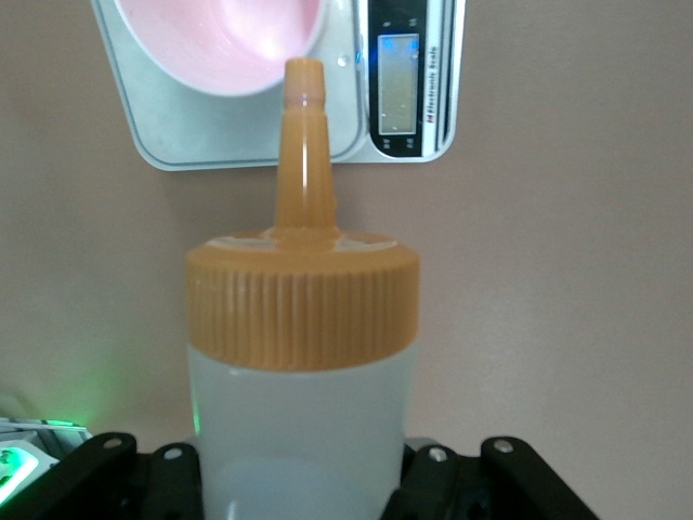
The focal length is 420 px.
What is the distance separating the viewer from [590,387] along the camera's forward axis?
14.14 inches

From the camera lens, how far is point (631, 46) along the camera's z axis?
0.784 ft

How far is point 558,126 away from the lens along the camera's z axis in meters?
0.263

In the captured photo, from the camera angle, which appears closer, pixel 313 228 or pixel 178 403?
pixel 313 228

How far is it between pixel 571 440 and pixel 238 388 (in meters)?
0.399

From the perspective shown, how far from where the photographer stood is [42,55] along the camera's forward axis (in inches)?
10.80

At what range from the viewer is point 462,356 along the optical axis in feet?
1.171

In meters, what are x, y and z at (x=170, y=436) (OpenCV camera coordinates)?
(-0.194, 0.189, 0.451)

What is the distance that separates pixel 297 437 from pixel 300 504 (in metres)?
0.033

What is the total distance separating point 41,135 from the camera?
30.1cm

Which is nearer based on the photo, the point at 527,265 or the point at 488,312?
the point at 527,265

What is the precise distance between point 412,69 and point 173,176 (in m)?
0.184

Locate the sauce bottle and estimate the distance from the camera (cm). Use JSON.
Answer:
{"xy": [300, 411], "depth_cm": 10.6}

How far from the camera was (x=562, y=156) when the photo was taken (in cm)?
27.2

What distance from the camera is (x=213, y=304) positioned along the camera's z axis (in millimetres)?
95

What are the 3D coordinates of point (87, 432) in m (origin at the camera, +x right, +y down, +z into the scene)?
(-0.295, 0.192, 0.466)

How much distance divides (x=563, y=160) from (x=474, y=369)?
18.6 cm

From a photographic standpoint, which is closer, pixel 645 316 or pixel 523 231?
pixel 523 231
